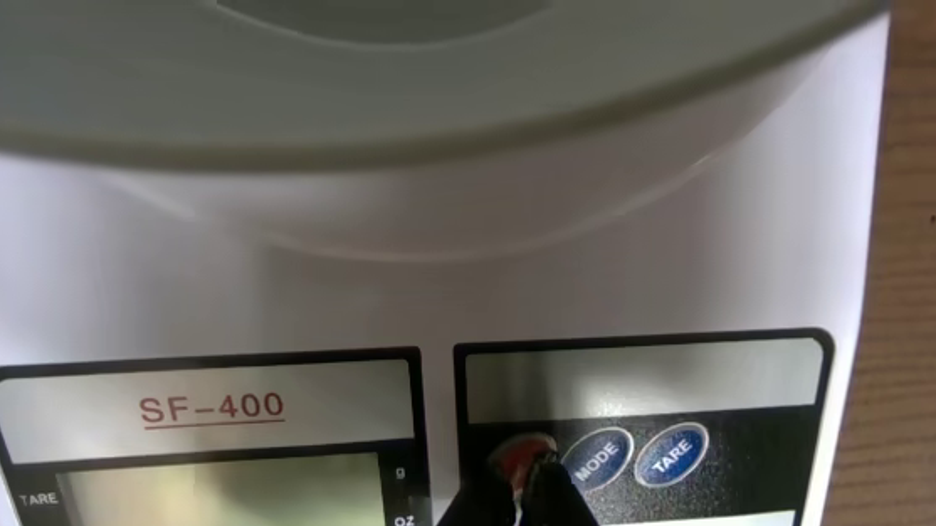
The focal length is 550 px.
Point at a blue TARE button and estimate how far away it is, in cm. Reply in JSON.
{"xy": [673, 454], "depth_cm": 10.1}
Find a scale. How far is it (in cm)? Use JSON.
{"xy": [392, 249], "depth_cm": 8.4}
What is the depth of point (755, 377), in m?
0.098
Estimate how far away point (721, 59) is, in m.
0.085
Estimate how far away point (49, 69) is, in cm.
7.7
